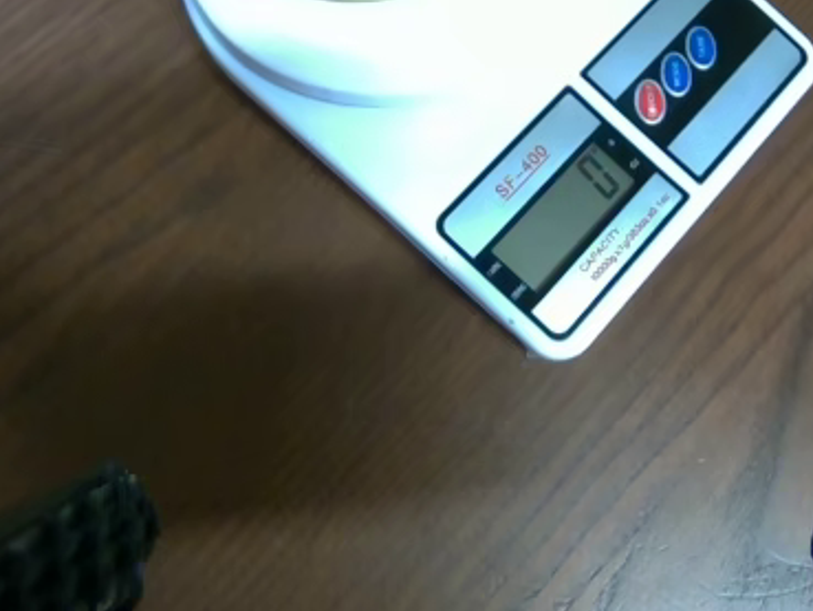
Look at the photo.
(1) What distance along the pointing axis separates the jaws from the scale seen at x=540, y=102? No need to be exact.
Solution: Roughly 17 cm
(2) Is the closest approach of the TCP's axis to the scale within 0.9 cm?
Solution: No
